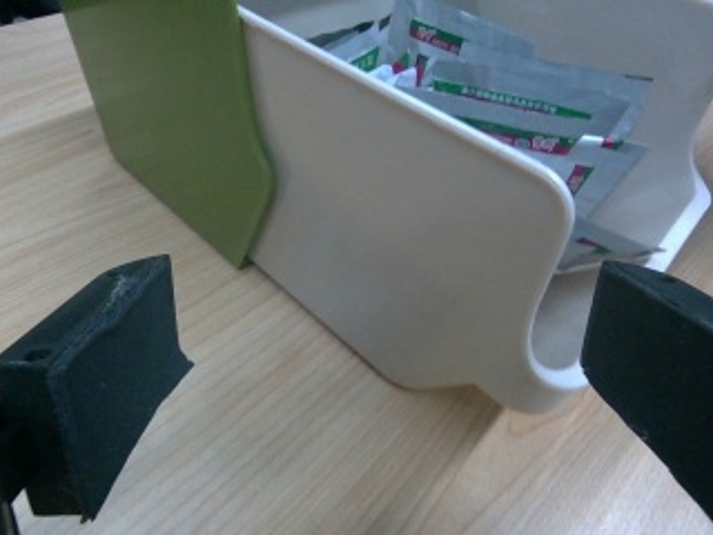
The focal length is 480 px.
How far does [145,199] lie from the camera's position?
245mm

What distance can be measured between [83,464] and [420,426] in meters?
0.13

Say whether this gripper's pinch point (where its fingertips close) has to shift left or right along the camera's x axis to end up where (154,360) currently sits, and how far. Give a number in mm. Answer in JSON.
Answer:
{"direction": "left", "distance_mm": 39}

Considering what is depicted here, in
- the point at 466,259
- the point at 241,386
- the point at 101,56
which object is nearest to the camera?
the point at 466,259

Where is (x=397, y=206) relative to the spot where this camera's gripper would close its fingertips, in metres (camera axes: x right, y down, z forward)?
(0.005, -0.022, 0.014)

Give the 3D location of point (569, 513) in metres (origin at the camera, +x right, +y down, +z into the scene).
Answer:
(0.070, 0.081, 0.160)

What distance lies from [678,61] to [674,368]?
0.15 meters

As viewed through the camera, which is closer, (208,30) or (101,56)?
(208,30)

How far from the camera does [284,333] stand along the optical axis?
0.646 feet

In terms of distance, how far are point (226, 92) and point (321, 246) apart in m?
0.06

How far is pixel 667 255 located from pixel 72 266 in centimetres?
23.8

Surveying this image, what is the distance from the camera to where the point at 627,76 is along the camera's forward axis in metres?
0.17

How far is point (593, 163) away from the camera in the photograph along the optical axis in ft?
0.57

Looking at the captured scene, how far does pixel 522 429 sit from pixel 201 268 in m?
0.15

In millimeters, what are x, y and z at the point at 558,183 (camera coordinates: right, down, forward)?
(38, -16, 93)

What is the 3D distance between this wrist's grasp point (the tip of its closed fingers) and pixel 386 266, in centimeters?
3.4

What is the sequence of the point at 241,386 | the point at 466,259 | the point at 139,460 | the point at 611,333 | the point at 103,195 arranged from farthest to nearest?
1. the point at 103,195
2. the point at 241,386
3. the point at 139,460
4. the point at 466,259
5. the point at 611,333

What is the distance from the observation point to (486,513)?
15.8 centimetres

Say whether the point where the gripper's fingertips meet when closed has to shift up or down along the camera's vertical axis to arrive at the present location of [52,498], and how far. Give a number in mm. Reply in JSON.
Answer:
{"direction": "down", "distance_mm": 24}

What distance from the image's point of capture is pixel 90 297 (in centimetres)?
7.1

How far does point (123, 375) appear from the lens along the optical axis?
70 mm

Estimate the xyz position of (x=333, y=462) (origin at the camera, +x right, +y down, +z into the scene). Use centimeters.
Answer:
(-0.8, 6.7, 16.4)

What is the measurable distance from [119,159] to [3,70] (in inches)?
6.22

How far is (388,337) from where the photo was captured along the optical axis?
0.17 meters

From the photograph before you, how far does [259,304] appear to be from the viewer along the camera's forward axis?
0.21 meters

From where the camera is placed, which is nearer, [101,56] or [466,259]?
[466,259]

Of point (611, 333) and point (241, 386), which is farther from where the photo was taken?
point (241, 386)
